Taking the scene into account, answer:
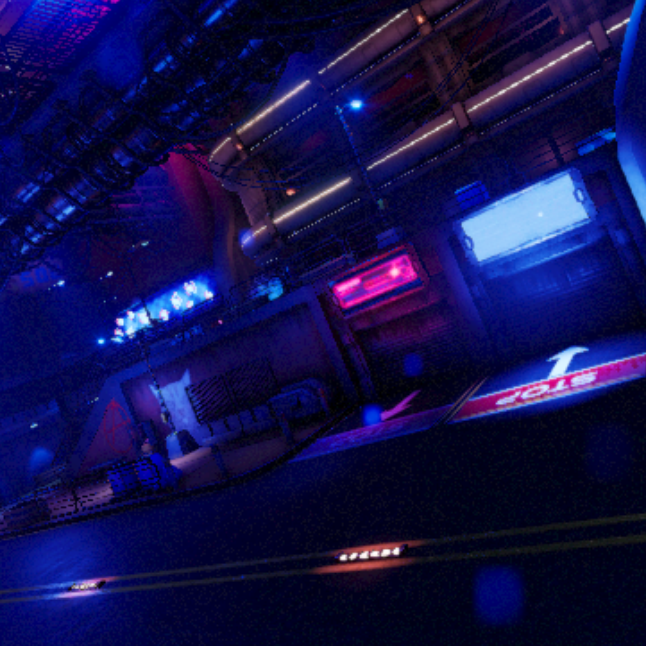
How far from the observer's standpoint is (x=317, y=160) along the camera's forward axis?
27118mm

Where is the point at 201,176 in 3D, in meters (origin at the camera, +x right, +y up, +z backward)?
(-9.05, 10.87, -41.82)

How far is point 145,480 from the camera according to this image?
63.1 feet

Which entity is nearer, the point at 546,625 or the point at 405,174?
the point at 546,625

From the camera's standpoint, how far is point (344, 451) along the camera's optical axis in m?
15.3

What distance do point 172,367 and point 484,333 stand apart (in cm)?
1440

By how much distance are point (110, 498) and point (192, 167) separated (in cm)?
2803

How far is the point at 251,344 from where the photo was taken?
23476mm

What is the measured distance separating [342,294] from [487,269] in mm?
5024

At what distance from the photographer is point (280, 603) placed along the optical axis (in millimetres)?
8056

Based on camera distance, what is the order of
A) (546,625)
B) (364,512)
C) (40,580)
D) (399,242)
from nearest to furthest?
(546,625), (364,512), (40,580), (399,242)

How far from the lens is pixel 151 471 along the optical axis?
19725 millimetres

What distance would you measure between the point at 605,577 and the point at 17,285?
46659 millimetres

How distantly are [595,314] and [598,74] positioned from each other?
8848 millimetres

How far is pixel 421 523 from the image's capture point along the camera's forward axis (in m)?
8.86

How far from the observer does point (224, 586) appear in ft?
31.1

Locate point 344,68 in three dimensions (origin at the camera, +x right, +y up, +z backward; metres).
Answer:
(0.87, 10.82, -24.24)

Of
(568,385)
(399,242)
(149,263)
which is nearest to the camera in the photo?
(568,385)

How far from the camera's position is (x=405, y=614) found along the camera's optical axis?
6.59m

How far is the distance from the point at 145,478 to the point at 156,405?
24.9ft

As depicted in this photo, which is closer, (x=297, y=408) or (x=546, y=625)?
(x=546, y=625)

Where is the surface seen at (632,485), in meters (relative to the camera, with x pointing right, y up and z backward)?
(3.92, -2.06, -7.47)

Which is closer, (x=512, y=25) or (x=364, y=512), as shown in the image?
(x=364, y=512)
